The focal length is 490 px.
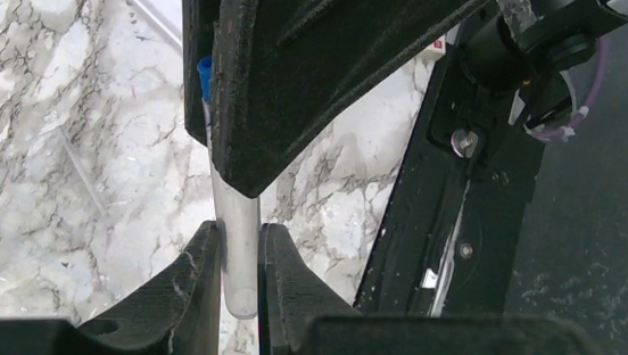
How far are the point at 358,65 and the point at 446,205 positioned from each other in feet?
1.144

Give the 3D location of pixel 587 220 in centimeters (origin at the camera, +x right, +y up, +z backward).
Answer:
(25.4, -4.0, -48.2)

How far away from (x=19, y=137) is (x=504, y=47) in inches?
15.71

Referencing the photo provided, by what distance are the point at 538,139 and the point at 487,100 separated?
64mm

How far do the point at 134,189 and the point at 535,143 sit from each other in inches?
14.58

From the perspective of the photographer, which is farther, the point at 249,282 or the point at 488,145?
the point at 488,145

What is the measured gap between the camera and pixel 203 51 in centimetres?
11.2

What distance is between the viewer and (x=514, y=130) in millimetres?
483

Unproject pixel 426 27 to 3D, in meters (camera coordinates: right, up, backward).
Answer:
(0.024, 0.033, -0.111)

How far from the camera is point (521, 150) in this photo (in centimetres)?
48.1

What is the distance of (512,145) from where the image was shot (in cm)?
47.9

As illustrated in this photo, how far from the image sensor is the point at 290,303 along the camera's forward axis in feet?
0.280

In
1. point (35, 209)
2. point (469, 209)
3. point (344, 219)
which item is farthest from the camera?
point (469, 209)

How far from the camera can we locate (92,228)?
1.145 feet

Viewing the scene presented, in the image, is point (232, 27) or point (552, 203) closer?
point (232, 27)

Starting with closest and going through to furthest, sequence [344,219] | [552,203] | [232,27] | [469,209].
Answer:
[232,27]
[344,219]
[469,209]
[552,203]

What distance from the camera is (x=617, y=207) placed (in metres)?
0.497

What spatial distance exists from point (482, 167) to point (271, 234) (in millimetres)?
370

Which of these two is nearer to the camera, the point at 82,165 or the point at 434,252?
the point at 82,165

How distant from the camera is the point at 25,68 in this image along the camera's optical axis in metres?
0.365

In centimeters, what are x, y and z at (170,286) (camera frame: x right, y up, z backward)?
(-2.8, -2.1, -9.2)

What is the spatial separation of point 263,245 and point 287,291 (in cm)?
3.2

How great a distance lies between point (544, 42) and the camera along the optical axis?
37.3cm
